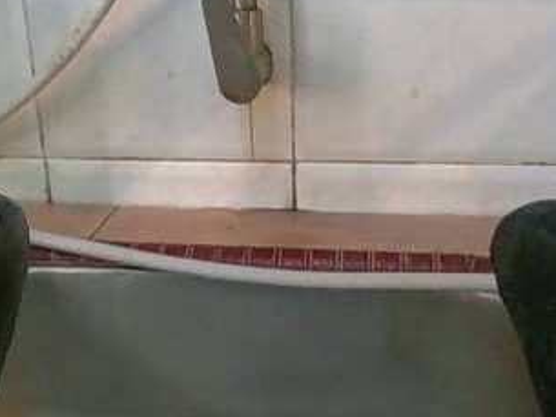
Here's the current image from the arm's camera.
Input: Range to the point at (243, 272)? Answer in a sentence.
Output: From the lens, the point at (243, 272) is about 0.449m away.
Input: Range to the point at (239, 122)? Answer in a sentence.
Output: From the lens, the point at (239, 122) is about 0.509m away.
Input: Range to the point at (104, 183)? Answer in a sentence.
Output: From the lens, the point at (104, 183) is about 0.535m away.
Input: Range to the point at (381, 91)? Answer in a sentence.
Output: From the lens, the point at (381, 91) is about 0.491m away.
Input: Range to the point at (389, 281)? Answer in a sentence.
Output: From the lens, the point at (389, 281) is about 0.432m away.
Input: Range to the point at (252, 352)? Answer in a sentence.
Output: From the lens, the point at (252, 352) is about 0.470m away.
